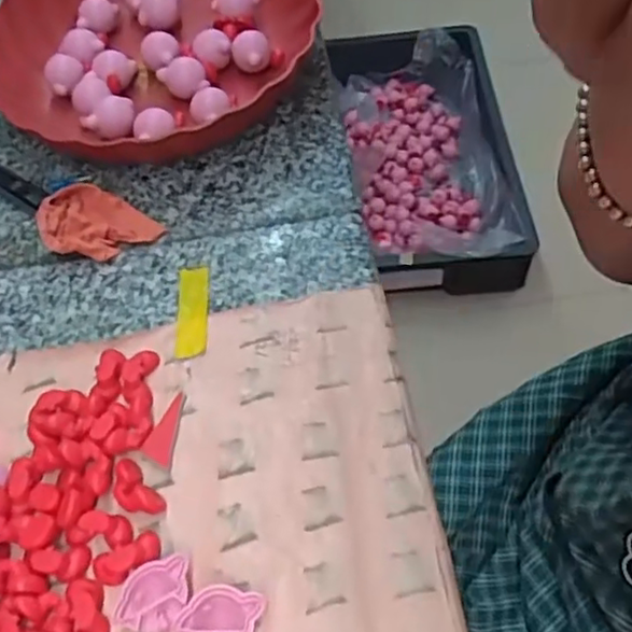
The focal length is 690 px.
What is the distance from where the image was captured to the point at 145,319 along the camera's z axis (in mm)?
398

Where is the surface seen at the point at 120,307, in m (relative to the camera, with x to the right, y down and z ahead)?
(-0.117, -0.005, 0.404)

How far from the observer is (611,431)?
0.363 meters

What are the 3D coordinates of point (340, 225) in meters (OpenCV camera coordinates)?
(0.015, -0.056, 0.422)

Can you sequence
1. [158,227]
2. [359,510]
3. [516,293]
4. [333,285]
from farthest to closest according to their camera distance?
[516,293] > [158,227] > [333,285] > [359,510]

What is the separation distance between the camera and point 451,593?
31.0cm

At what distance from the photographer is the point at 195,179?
18.22 inches

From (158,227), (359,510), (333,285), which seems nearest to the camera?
(359,510)

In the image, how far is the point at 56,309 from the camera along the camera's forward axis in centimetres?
40.9

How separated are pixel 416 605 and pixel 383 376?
0.111 m

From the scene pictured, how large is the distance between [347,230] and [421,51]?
3.944 ft

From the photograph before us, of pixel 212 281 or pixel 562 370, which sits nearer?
pixel 212 281

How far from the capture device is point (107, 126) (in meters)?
0.461

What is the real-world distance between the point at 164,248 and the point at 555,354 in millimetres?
985

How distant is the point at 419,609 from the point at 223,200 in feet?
0.888

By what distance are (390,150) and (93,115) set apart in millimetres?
1005

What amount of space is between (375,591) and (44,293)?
0.846ft

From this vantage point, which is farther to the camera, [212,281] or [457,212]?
[457,212]

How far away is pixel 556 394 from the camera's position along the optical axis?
43.7cm

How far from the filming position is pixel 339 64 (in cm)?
149.2

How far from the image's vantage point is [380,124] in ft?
4.770

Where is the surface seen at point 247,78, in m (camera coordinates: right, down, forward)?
(-0.052, -0.180, 0.508)

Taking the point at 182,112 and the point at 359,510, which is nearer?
the point at 359,510
